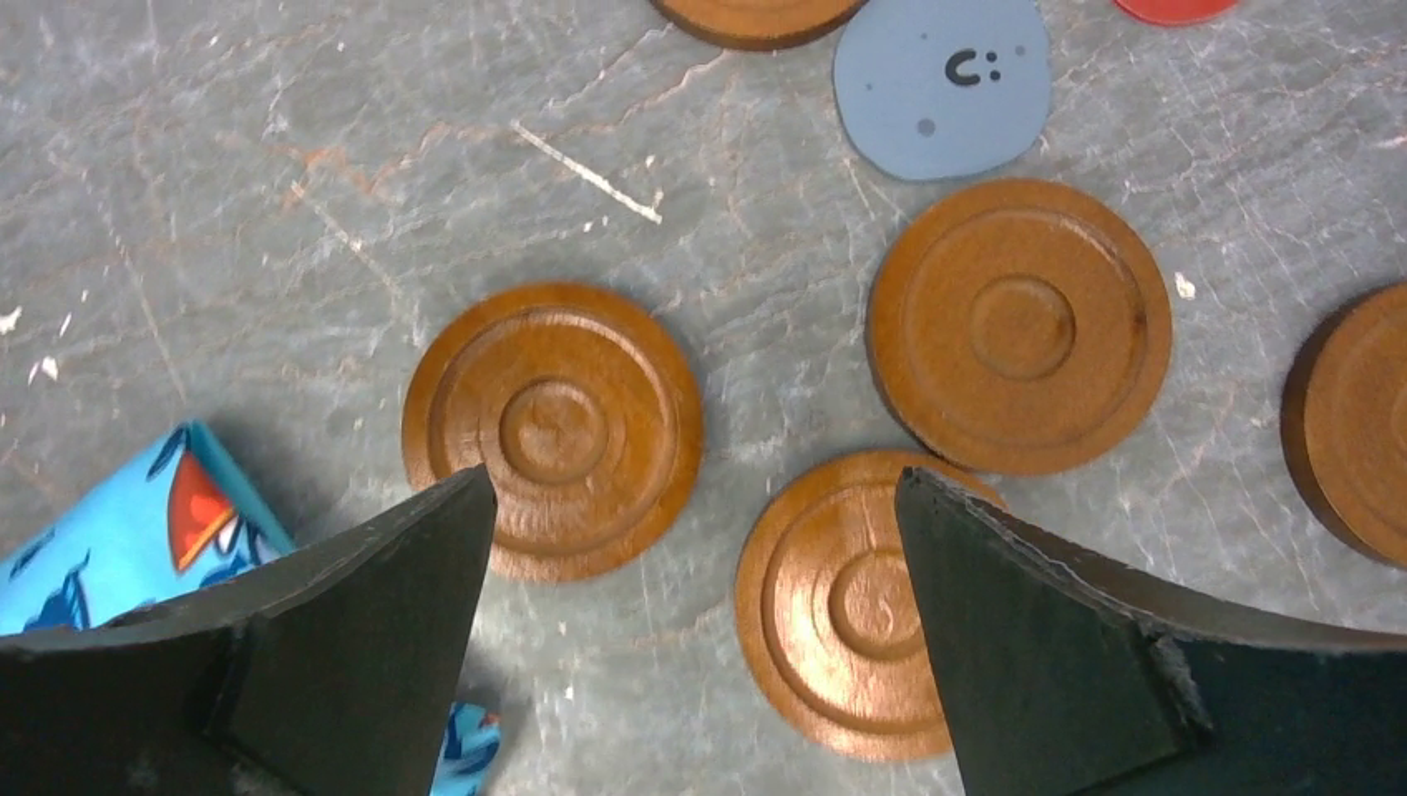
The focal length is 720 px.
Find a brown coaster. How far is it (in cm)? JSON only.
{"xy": [555, 390], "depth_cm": 26.3}
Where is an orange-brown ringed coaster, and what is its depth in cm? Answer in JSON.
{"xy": [828, 612], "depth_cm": 25.6}
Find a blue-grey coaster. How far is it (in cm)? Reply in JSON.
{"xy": [939, 58], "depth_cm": 27.3}
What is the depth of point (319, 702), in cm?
8.2
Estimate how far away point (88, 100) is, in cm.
27.9
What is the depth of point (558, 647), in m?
0.265
